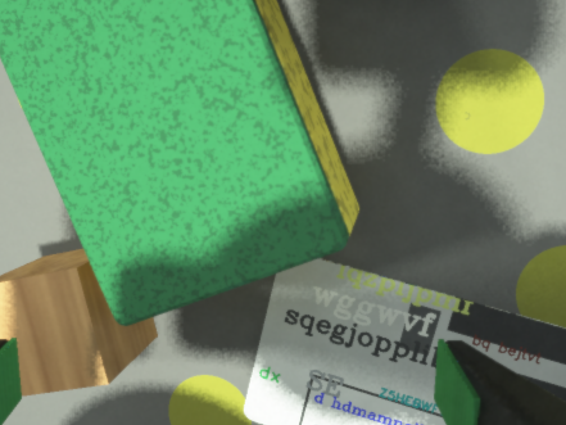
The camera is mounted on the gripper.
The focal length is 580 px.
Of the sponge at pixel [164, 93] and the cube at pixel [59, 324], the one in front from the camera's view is the sponge.
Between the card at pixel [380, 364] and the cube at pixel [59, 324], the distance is 9 centimetres.
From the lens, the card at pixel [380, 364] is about 17 centimetres away.
